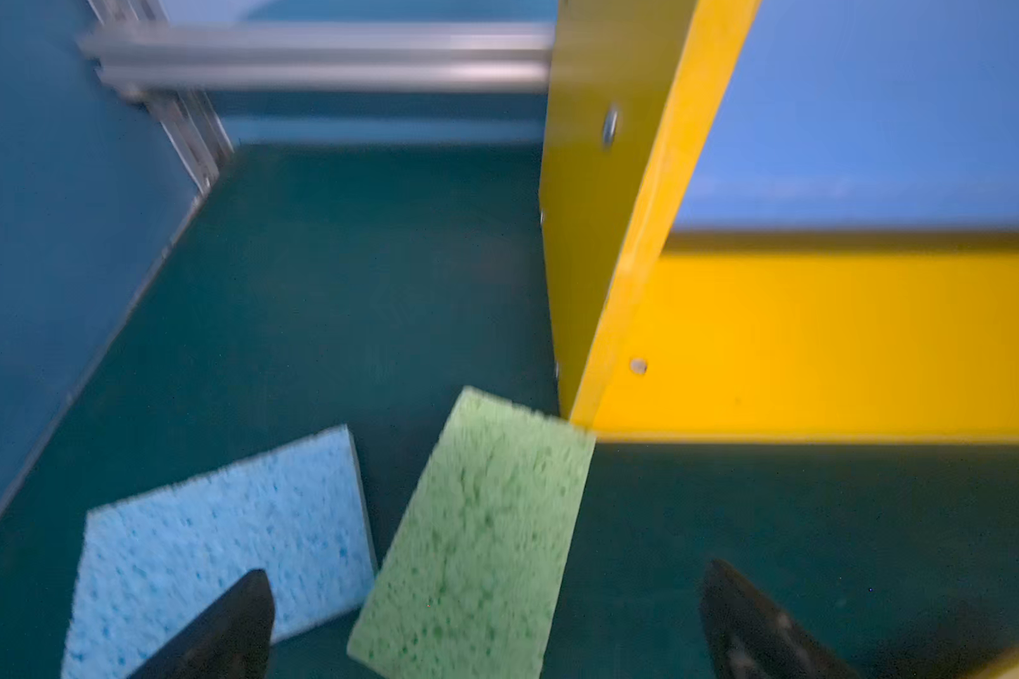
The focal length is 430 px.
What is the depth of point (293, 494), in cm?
19.9
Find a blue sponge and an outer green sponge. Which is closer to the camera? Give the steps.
Blue sponge: at (273, 514), depth ≈ 19.4 cm
Outer green sponge: at (459, 606), depth ≈ 16.7 cm
Compare the depths: 16.7 < 19.4
Closer: outer green sponge
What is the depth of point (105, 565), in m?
0.182
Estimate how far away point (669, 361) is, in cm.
23.6
